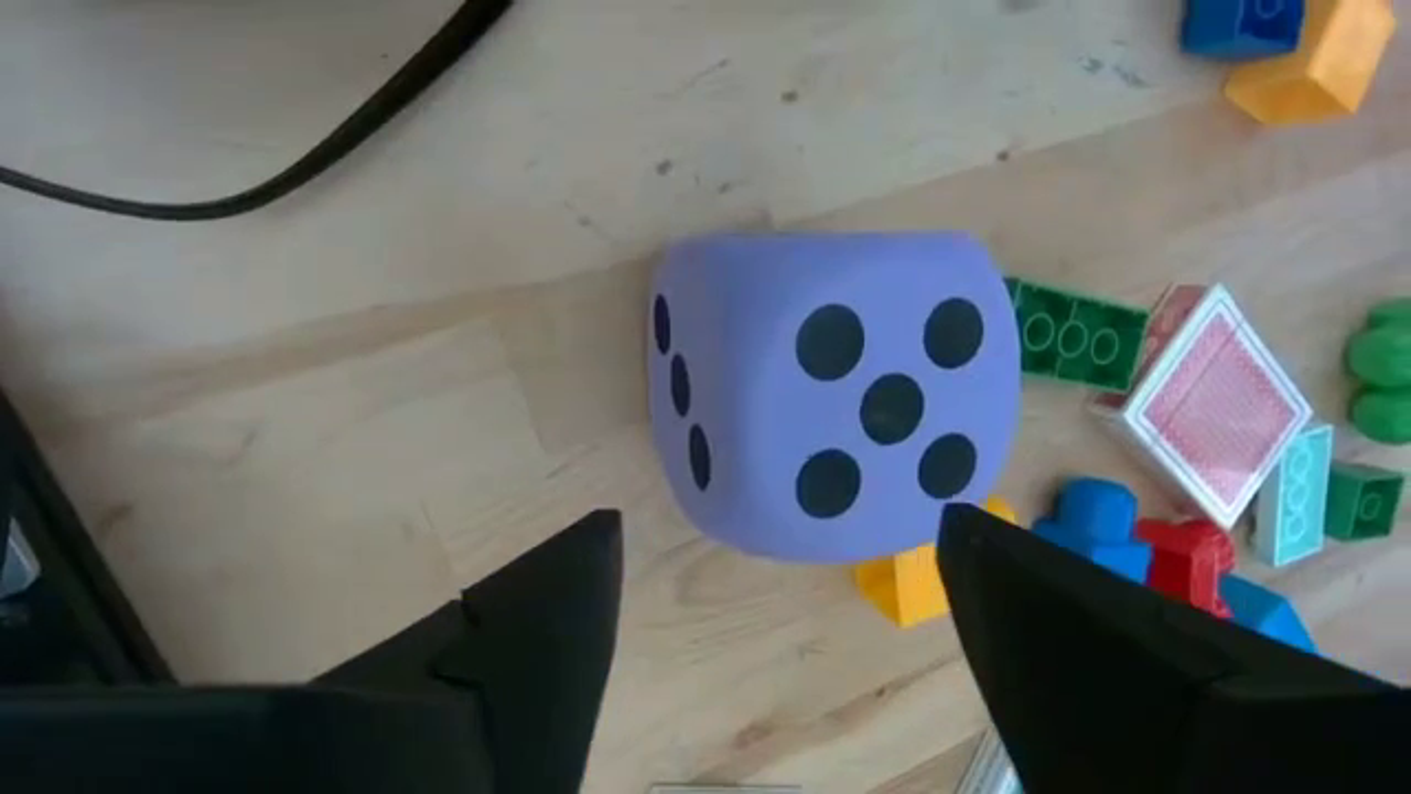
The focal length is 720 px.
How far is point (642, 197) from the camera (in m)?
0.214
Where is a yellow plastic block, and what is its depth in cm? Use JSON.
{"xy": [1306, 87], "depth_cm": 25.5}
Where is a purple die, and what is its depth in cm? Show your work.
Pixel: (834, 340)
Opposite edges: (832, 234), (836, 560)
Size in the image = √((836 − 832)² + (560 − 234)²) = 326 px
Real size ≈ 7.5 cm
Depth = focal length × real size ÷ size in the image = 720 × 7.5 ÷ 326 = 16.6 cm
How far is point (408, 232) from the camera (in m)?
0.195
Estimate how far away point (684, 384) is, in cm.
18.2
